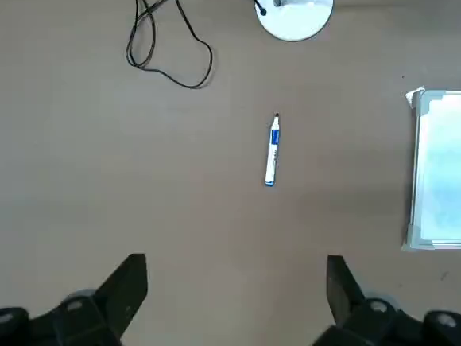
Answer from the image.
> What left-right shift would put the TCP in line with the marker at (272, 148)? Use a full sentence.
Seen from the wrist camera, the marker at (272, 148) is offset from the fingertips by 3.3 centimeters right.
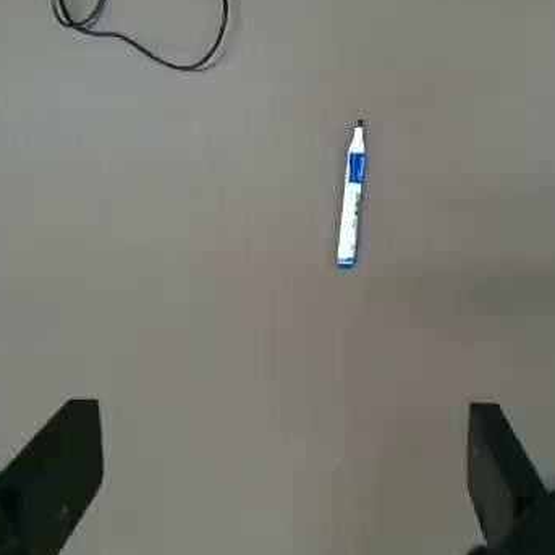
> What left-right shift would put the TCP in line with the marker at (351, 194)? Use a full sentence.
Seen from the wrist camera, the marker at (351, 194) is offset from the fingertips by 2.9 centimeters right.
